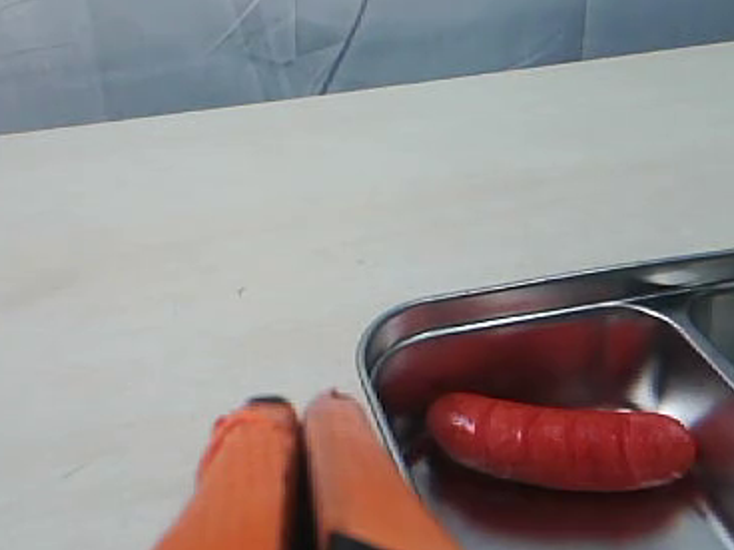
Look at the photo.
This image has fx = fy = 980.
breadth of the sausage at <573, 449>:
1 in
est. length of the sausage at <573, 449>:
4 in
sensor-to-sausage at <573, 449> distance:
14 in
